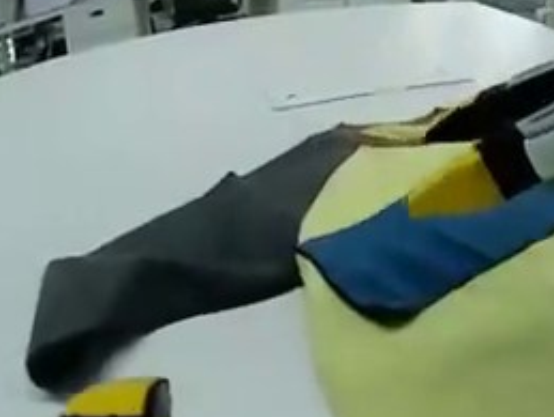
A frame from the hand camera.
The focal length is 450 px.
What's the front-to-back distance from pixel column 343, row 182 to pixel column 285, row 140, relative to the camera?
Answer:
9.0 cm
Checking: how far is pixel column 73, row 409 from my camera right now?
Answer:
9.4 cm
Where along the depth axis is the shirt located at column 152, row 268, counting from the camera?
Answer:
30.7 cm
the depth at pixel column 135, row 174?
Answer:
45.8 cm
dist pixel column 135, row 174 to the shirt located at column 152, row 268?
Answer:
17.9 cm
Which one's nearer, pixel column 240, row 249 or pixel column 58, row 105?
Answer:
Pixel column 240, row 249
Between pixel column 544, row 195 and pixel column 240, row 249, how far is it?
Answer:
25.3 cm
